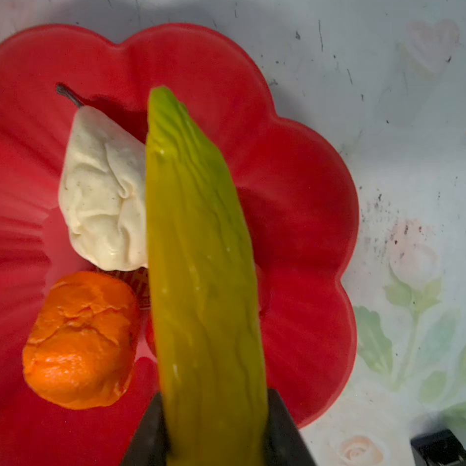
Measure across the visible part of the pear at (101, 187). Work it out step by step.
Real size ≈ 7.9 cm
Edges: (100, 111), (103, 269)
Apparent size = √((103 - 100)² + (269 - 111)²) = 158 px
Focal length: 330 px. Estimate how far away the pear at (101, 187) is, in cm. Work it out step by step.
Distance = focal length · real size / apparent size = 330 · 7.9 / 158 = 16.5 cm
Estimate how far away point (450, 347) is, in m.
0.230
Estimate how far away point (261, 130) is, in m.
0.181
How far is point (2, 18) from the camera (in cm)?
22.4
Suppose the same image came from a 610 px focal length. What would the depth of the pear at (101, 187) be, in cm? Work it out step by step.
Distance = focal length · real size / apparent size = 610 · 7.9 / 158 = 30.5 cm
